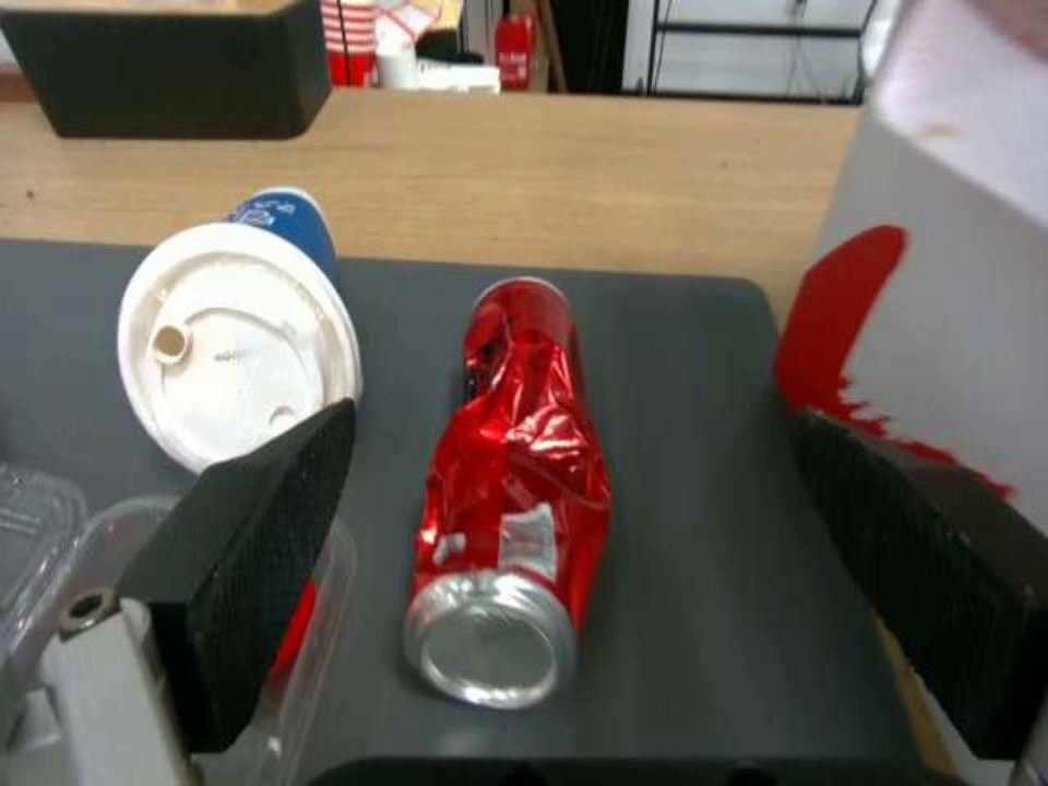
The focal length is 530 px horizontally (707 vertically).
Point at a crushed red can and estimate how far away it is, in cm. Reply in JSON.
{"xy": [519, 492], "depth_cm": 18.6}
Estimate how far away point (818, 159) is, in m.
0.45
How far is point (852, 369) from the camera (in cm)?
20.6
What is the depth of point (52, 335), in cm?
31.6
